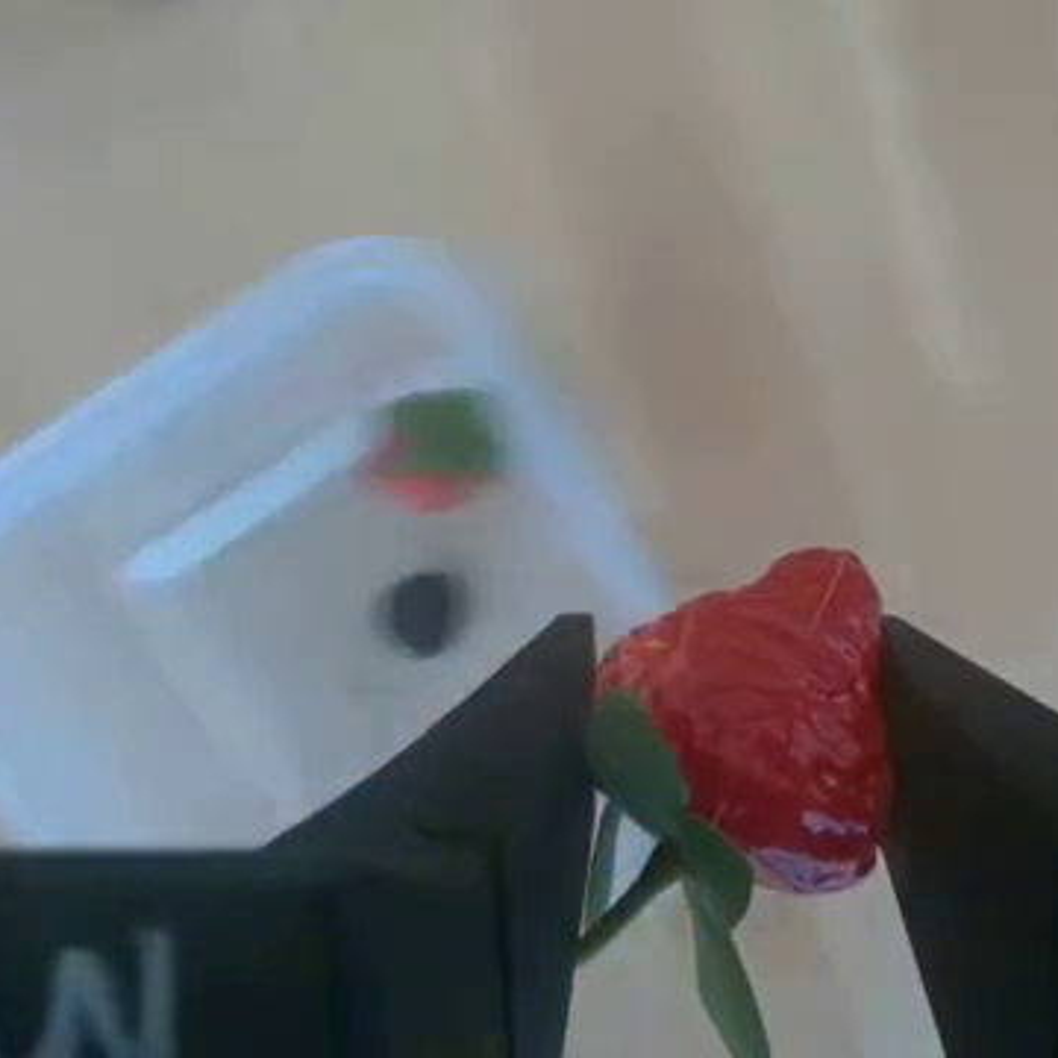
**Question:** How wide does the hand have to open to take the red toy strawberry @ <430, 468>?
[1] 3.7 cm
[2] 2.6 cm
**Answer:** 1

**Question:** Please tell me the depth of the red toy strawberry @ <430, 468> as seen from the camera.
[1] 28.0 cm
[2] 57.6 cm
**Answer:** 1

